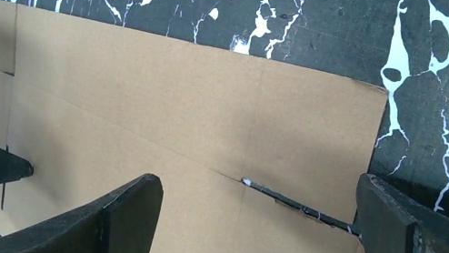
the cardboard seen at x=124, y=102 lateral offset from the jaws - 8.3 cm left
forward distance from the fingertips along the approach axis to the cardboard seen at x=124, y=102 - 8.6 cm
